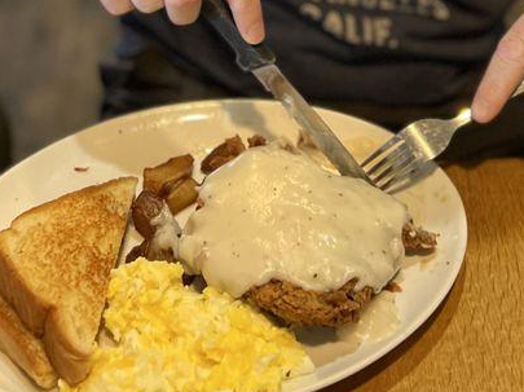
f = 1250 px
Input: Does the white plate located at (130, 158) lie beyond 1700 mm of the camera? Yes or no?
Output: No
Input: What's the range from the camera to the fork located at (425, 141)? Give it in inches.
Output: ~29.3 in
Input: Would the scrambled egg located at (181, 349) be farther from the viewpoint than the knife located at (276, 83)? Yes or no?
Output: No
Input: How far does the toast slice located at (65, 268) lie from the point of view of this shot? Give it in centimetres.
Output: ~68.3 cm
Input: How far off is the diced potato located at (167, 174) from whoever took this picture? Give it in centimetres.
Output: ~75.6 cm
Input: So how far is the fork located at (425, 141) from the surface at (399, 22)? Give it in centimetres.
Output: ~14.2 cm
